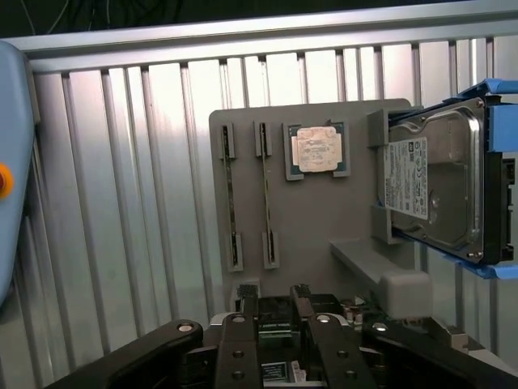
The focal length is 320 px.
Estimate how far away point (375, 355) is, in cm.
9.5
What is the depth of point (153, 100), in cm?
32.5
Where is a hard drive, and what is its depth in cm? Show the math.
Location: (445, 190)
Edge pixels: (445, 105), (445, 252)
Span in pixels = 252 - 105 = 147 px
Actual span ≈ 10.2 cm
Distance = focal length · actual span / span in pixels = 320 · 10.2 / 147 = 22.2 cm
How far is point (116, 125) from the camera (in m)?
0.326
